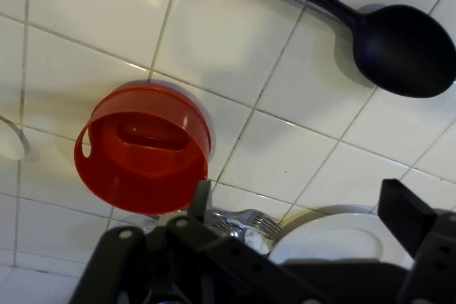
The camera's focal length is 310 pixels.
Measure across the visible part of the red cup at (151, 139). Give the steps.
True span ≈ 13.1 cm
Edges: (113, 206), (179, 93)
Span in the image = √((179 - 113)² + (206 - 93)²) = 131 px
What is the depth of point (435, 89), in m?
0.300
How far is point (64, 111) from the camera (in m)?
0.330
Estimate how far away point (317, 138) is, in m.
0.365
